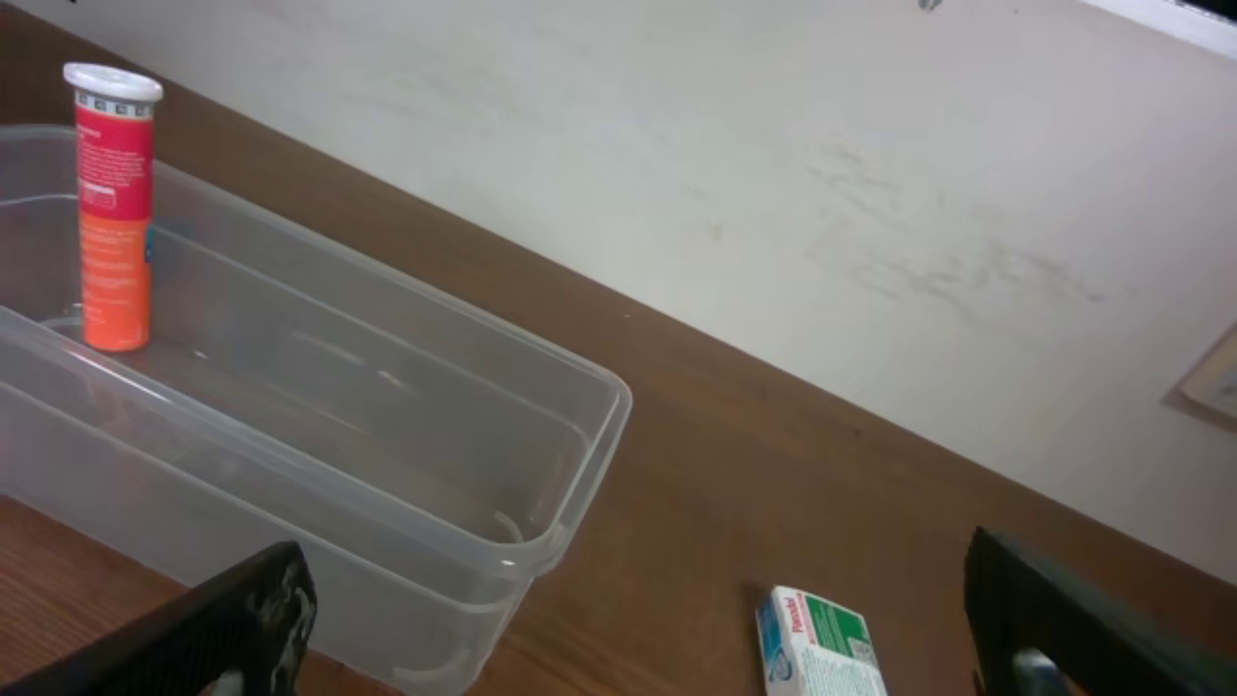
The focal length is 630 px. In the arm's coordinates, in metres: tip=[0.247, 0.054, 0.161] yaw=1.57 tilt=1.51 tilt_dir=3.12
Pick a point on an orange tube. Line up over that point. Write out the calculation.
Orange tube: at (118, 95)
Going straight down, the gripper lands: below the picture
Gap right in the picture ~ -0.219 m
Gap up in the picture ~ 0.222 m
Picture right, in the arm's axes = (cos(yaw), sin(yaw)) = (cos(1.57), sin(1.57)) = (0.001, 1.000)
Picture up, in the arm's axes = (-sin(yaw), cos(yaw)) = (-1.000, 0.001)
Move = gap right * picture right + gap up * picture up = -0.219 * (0.001, 1.000) + 0.222 * (-1.000, 0.001) = (-0.222, -0.219) m
Target = tip + move = (0.247, 0.054) + (-0.222, -0.219) = (0.025, -0.165) m
Length of the move = sqrt((-0.222)**2 + (-0.219)**2) = 0.312 m
Already lined up (within 0.02 m)? 0.312 >= 0.02, so no
